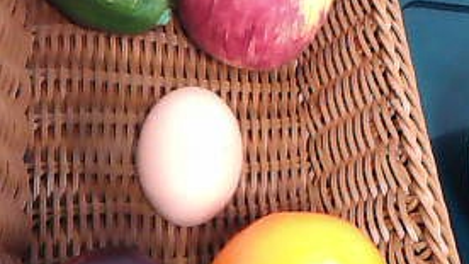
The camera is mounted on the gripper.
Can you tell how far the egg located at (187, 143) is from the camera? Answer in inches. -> It's roughly 12.3 in from the lens.
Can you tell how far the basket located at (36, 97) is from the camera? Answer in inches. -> It's roughly 13.3 in from the lens.
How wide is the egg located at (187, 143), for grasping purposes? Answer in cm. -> Best guess: 4.3 cm.
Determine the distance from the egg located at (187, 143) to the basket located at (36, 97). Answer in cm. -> Roughly 7.7 cm in a straight line.
